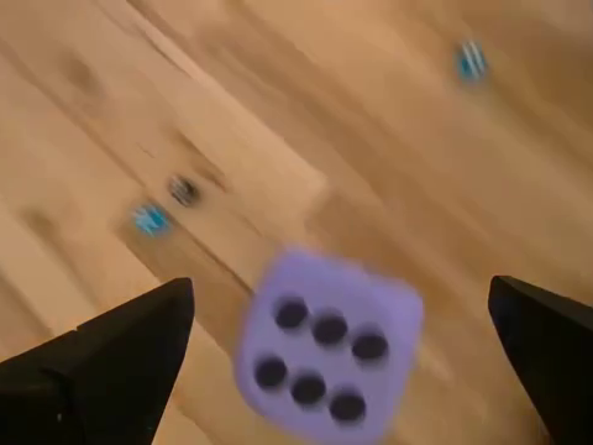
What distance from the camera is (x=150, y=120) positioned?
11.66 inches

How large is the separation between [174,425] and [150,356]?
23.5 cm

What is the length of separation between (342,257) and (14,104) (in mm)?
289

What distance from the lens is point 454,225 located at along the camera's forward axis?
0.25 meters

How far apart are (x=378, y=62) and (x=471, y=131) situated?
76 mm

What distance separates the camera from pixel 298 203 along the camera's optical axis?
268mm

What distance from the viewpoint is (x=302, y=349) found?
217mm

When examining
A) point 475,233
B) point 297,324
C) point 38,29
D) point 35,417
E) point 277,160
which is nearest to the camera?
point 35,417

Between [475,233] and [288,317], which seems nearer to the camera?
[288,317]

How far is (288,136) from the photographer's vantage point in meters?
0.27

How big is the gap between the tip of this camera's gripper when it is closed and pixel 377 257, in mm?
152

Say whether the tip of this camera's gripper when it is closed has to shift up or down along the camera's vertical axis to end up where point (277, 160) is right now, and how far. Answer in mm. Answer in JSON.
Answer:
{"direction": "up", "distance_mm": 61}

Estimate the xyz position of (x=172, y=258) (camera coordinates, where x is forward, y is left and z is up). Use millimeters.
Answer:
(286, 88, -26)

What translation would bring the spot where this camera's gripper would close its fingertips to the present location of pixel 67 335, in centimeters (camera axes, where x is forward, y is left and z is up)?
(-3.7, 5.6, -0.2)

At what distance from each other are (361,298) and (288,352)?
0.163 feet

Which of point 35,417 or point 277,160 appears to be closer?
point 35,417

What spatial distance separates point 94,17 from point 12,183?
14.5 centimetres

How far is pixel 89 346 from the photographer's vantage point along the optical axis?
68 millimetres

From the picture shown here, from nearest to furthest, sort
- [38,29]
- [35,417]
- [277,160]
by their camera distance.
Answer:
[35,417]
[277,160]
[38,29]

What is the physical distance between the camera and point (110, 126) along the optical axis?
0.30 m

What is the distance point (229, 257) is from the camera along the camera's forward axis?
27.7 centimetres

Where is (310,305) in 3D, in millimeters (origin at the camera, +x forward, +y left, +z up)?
(219, -8, -46)

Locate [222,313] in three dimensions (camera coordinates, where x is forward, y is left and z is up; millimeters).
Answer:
(276, 50, -62)

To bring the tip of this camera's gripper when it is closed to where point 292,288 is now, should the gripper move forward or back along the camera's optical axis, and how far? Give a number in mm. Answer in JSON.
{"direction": "forward", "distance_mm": 113}

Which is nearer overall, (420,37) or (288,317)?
(288,317)

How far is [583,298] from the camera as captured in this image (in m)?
0.23

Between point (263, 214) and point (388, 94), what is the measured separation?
0.12 metres
